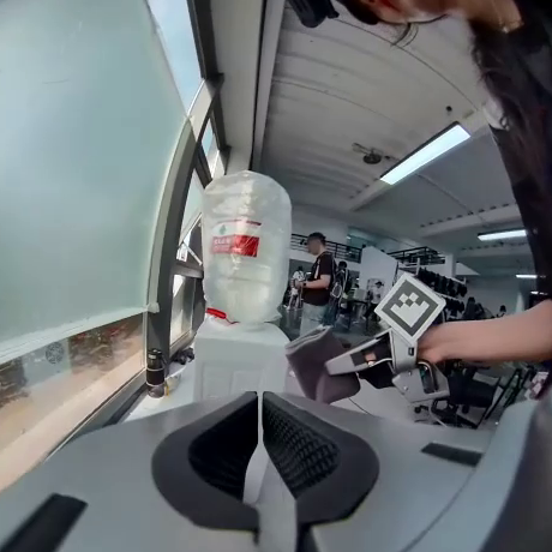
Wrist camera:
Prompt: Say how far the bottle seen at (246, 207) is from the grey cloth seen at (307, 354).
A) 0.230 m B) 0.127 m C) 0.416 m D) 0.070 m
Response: C)

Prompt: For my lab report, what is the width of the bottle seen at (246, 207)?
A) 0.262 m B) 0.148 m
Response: A)

